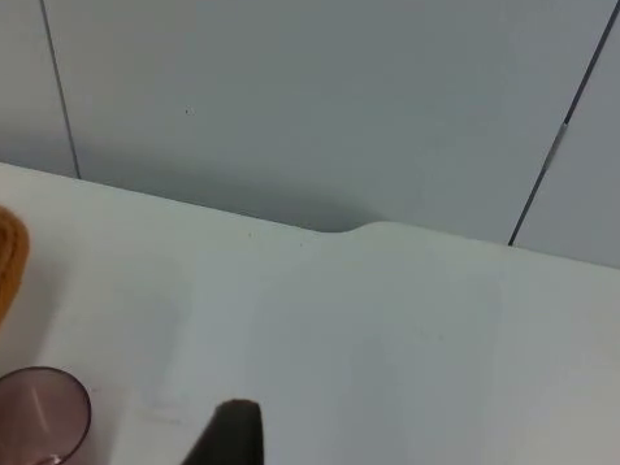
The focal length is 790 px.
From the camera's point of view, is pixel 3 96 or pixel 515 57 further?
pixel 3 96

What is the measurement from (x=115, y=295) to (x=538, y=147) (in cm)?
34.9

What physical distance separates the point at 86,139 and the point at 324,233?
0.23 meters

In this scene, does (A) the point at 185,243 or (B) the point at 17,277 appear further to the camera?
(A) the point at 185,243

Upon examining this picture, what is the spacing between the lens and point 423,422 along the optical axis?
0.58 metres

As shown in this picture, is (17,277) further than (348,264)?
No

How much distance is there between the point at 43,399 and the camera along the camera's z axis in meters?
0.48

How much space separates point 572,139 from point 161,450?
14.61 inches

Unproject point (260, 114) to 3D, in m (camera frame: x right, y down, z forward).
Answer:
(-0.040, -0.095, 0.640)

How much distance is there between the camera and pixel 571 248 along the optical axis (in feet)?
2.27

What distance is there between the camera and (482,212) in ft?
2.22

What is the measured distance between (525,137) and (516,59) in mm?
74

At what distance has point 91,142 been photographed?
2.331 feet

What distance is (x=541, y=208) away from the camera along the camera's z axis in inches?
25.95

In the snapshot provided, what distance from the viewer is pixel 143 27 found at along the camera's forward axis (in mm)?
593

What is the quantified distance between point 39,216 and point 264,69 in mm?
240

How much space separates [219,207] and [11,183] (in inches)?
7.29

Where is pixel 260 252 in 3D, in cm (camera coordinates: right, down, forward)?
(-4.2, 1.7, 67.6)

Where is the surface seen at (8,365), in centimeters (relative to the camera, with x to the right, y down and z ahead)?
(-22.1, 9.8, 58.0)

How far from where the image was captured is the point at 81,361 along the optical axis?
58.7cm

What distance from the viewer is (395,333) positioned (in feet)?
2.08
